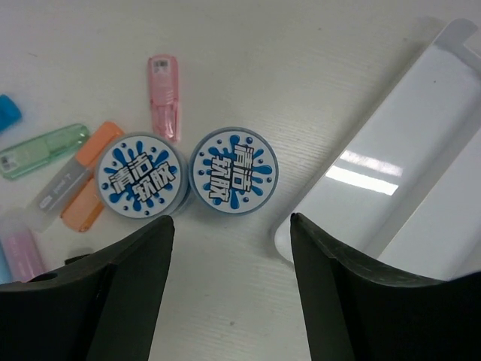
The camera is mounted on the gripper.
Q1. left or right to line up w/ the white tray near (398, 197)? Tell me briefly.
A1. Going by the photo, right.

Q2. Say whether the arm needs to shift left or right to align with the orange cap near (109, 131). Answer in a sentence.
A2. I'm going with left.

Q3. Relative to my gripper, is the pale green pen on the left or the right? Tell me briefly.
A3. From what I can see, left.

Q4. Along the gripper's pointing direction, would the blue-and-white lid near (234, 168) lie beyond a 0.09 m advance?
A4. No

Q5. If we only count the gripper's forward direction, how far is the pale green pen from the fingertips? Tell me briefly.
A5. About 0.109 m, forward only.

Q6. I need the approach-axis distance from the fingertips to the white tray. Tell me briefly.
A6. 0.086 m or so.

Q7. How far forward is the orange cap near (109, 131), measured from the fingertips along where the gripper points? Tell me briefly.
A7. 0.127 m ahead.

